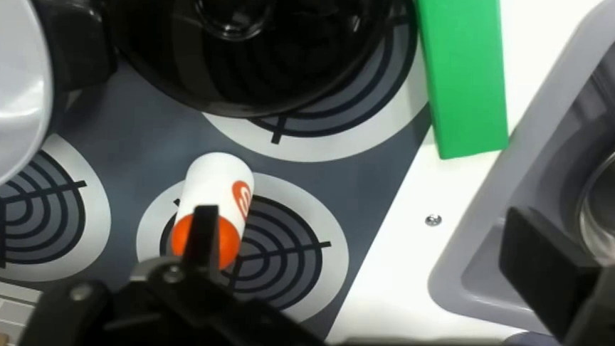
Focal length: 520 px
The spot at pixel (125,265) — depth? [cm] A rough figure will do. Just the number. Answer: 30
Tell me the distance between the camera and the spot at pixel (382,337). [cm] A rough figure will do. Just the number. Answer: 33
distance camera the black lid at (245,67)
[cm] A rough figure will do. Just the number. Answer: 22
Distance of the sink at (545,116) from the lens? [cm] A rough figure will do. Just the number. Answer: 24
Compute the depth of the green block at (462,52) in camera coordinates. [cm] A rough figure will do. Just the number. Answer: 21
